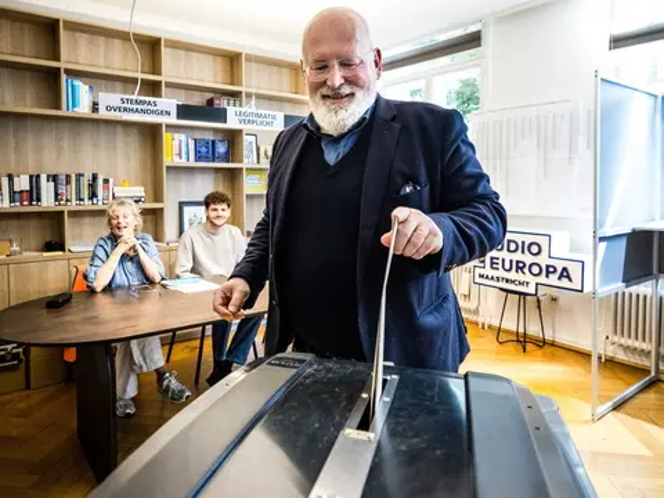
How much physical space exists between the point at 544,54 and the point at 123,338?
3.67m

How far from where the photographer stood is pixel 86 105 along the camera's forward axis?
4.07m

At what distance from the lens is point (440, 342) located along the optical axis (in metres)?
1.11

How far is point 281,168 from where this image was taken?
1334 millimetres

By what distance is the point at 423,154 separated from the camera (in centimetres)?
115

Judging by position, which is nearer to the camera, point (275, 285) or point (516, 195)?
point (275, 285)

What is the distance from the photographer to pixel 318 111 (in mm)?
1259

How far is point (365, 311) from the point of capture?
107cm

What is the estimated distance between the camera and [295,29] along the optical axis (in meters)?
4.86

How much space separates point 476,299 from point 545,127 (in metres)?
1.65

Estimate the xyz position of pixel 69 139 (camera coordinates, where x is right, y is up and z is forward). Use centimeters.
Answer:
(-206, 87, 418)

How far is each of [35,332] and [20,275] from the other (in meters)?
1.77

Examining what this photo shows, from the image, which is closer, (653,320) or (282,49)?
(653,320)

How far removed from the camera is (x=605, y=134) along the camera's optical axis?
2.78m

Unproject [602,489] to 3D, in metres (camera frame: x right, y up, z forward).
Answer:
(1.13, -1.01, 2.14)

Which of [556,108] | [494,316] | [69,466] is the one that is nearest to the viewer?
[69,466]

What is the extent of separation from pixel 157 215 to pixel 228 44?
1.73 m

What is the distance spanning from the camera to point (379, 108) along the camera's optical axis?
1223mm

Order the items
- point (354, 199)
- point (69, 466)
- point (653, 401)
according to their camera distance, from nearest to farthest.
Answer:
point (354, 199), point (69, 466), point (653, 401)

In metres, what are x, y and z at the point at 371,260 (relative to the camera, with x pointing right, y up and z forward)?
(0.08, -0.02, 1.07)

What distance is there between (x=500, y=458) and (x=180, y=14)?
185 inches

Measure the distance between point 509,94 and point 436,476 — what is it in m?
4.28
